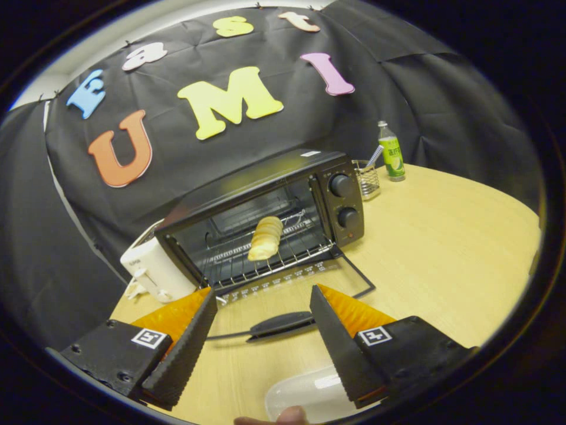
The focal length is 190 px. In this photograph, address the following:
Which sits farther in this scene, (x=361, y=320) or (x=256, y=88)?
(x=256, y=88)

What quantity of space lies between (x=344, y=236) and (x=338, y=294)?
0.690 ft

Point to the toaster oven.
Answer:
[264, 218]

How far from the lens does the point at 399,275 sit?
0.23 meters

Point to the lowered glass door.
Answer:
(317, 282)

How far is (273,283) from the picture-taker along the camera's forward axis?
0.32 m

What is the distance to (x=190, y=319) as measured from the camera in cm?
8.6

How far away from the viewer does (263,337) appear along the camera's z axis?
195mm

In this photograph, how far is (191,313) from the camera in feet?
0.30

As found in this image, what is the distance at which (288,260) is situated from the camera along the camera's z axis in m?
0.33

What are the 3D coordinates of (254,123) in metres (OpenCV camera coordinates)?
(-0.091, -0.365, 0.599)

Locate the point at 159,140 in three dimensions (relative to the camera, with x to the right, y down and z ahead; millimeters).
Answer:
(-437, -306, 529)

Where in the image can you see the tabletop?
(441, 236)

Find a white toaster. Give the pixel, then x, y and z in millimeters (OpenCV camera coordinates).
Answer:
(153, 268), at (-237, 119, 276)

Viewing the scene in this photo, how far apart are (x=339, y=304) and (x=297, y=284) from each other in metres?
0.20

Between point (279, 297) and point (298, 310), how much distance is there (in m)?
0.05

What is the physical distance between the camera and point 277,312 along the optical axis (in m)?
0.25

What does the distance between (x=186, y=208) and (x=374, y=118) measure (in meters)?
0.85

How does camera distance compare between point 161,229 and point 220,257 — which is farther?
point 220,257

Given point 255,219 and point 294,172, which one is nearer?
point 294,172

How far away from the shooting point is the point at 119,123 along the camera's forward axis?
1.471 feet
